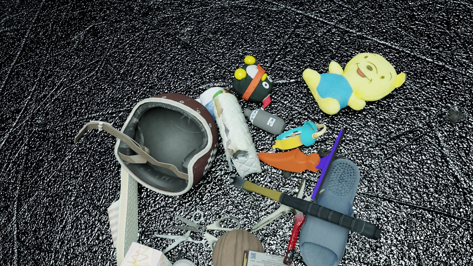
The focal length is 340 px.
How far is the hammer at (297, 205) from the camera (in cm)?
69.4
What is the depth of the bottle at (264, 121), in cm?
87.7
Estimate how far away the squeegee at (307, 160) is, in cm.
80.7
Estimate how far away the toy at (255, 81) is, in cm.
89.7
